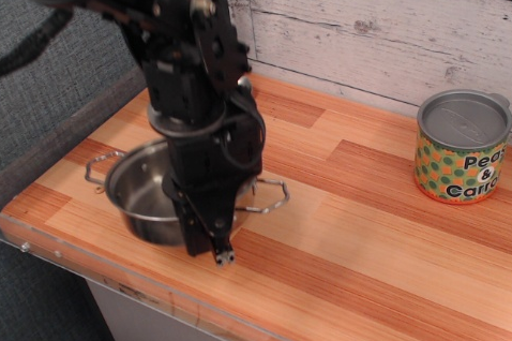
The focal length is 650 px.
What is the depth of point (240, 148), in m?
0.352
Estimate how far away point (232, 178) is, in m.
0.367
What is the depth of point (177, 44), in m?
0.315
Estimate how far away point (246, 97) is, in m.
0.348
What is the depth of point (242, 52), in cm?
32.8
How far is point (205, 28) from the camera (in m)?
0.280
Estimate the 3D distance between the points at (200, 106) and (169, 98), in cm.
1.6
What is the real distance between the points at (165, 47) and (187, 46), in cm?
1.1
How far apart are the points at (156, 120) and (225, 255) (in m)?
0.081
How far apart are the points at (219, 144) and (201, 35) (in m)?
0.073
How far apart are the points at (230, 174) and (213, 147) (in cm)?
2.4
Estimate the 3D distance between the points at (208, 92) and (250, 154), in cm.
4.9
